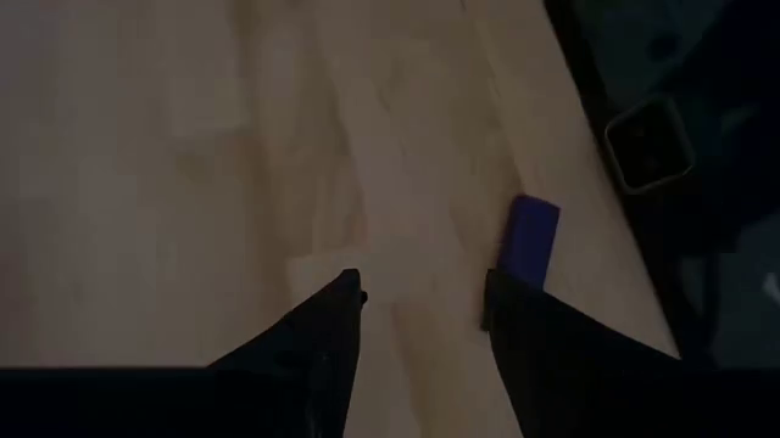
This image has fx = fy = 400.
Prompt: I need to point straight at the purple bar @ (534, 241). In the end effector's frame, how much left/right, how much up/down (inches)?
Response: 2.6 in right, then 1.0 in down

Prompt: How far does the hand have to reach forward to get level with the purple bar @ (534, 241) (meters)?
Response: 0.098 m

